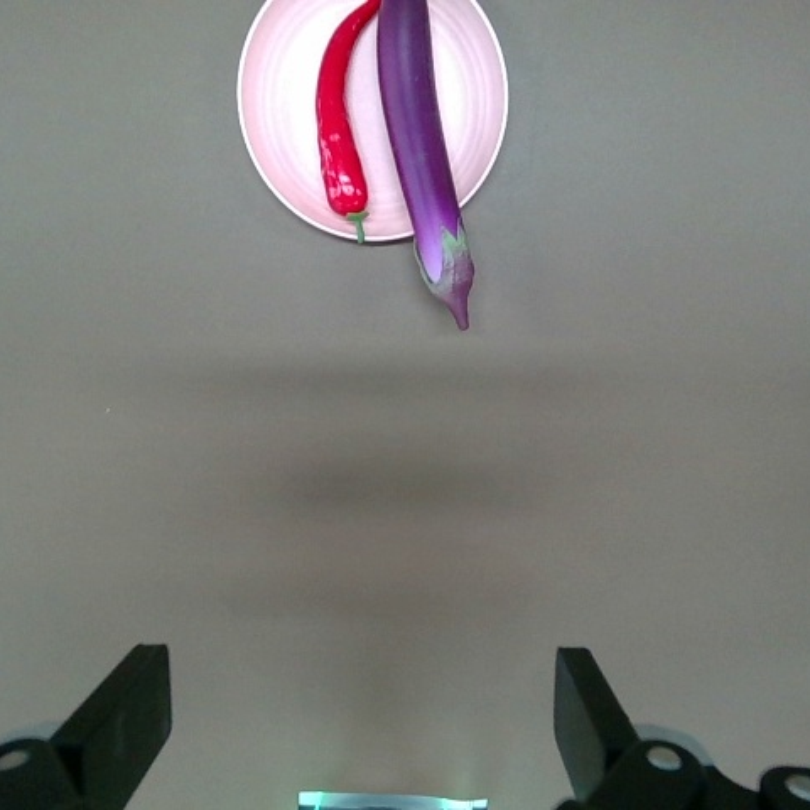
Question: For a student exercise: find the displacement, in the gripper frame, from the fingertips to the eggplant located at x=404, y=46. Use centimetres. Reply in plain English.
Answer: Your fingertips get to the eggplant located at x=404, y=46 if you move the hand 0.8 centimeters right, 28.4 centimeters up and 30.1 centimeters forward.

Question: Does the end effector have to travel left to line up with the red chili pepper located at x=340, y=161? Return a boolean.
Answer: True

Question: How much more must the gripper move forward for its fingers to be level with the red chili pepper located at x=340, y=161? Use centimetres. Reply in plain English.
Answer: The along-axis distance from the fingertips to the red chili pepper located at x=340, y=161 works out to 33.7 centimeters.

